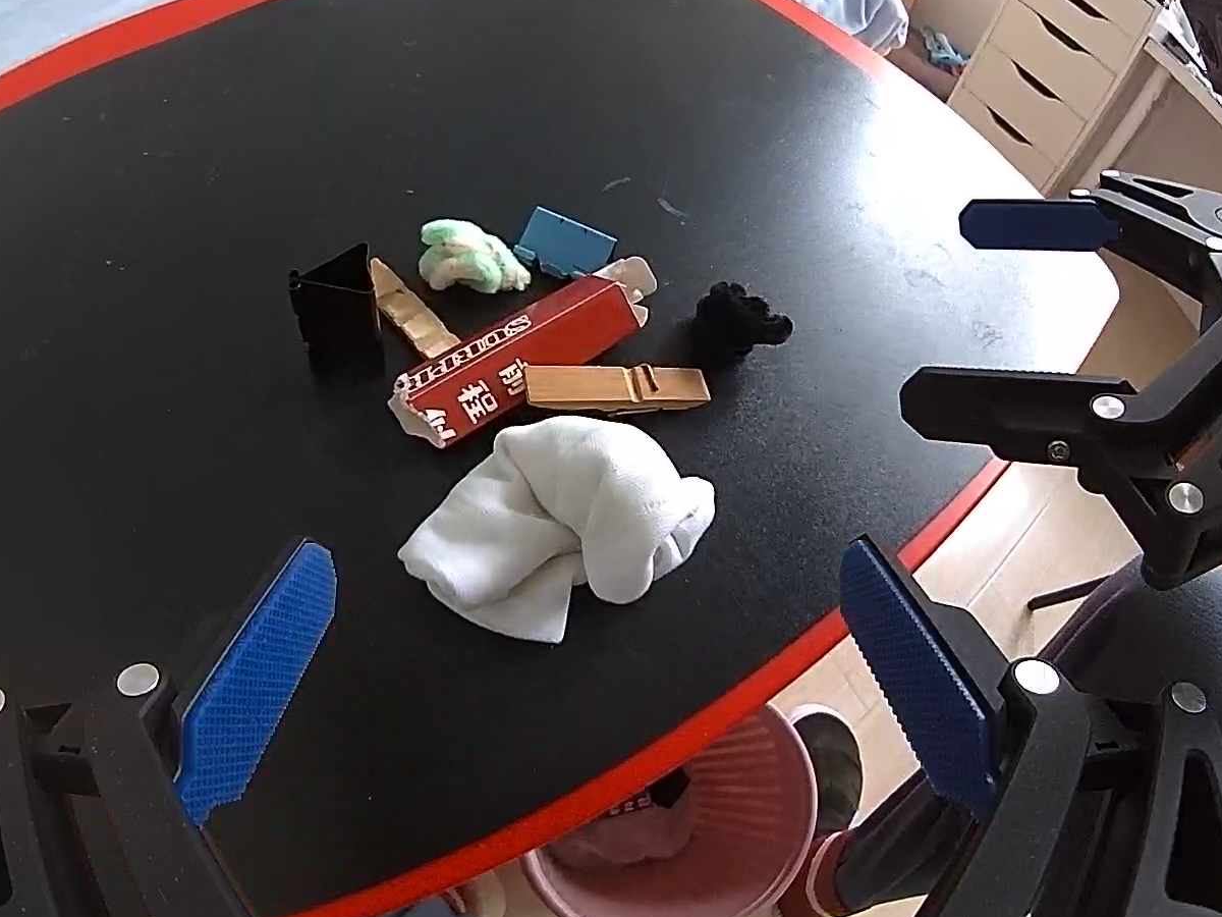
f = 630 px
1. For the log: distance between the black fuzzy ball at pixel (736, 320) and the crumpled white cloth at pixel (568, 530)?
(A) 16.5 cm
(B) 9.4 cm
B
2. Would you mind estimating how wide the green-white wad is (centimeters)?
2.1 cm.
3. how far the blue clip at pixel (565, 239) from the green-white wad at pixel (468, 259)
(A) 17.9 cm
(B) 8.3 cm
(C) 3.8 cm
(D) 38.7 cm
C
4. How far is the red carton at pixel (513, 361) located from the wooden clothespin at pixel (615, 386)?
(A) 1.8 cm
(B) 3.1 cm
B
5. what is distance of the black fuzzy ball to the camera
(A) 19.9 cm
(B) 31.9 cm
A
6. how far away is the pink bin at pixel (741, 866) from the black clip at pixel (336, 306)
(A) 48.0 cm
(B) 89.3 cm
A
